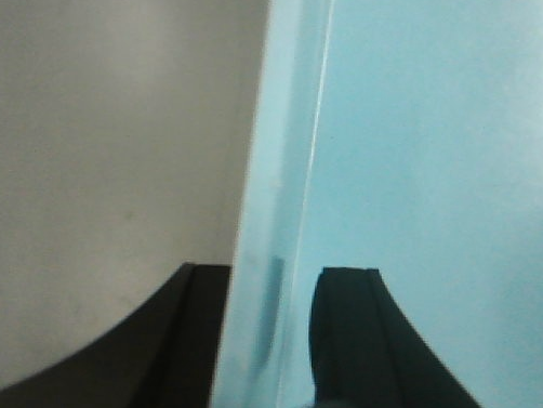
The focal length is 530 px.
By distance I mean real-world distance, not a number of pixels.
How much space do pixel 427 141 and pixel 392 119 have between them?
0.059ft

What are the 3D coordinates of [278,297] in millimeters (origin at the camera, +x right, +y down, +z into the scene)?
(3, 34, 198)

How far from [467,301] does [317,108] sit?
0.103 metres

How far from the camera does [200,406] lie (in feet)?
0.250

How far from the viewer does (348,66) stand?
9.40 inches

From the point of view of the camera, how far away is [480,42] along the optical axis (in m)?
0.224

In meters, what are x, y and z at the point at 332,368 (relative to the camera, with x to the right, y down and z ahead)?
(0.009, 0.025, 0.084)

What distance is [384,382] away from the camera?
0.077 metres

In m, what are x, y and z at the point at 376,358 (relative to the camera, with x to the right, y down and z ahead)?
(0.016, 0.024, 0.083)

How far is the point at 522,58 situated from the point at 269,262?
13.6 cm

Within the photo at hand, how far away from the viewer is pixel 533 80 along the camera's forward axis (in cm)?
21.5

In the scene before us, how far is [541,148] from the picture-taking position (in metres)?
0.212

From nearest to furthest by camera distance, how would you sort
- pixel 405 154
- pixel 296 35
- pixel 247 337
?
pixel 247 337 < pixel 296 35 < pixel 405 154

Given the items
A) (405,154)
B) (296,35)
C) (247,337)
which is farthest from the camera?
(405,154)

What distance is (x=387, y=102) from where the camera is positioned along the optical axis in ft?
0.763

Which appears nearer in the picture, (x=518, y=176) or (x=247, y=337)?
(x=247, y=337)

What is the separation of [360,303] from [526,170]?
0.480ft

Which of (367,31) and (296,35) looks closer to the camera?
(296,35)

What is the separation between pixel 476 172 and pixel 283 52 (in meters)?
0.095

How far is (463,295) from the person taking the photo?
0.216 m

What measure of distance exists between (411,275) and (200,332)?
5.82 inches

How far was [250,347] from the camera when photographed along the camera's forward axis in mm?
112
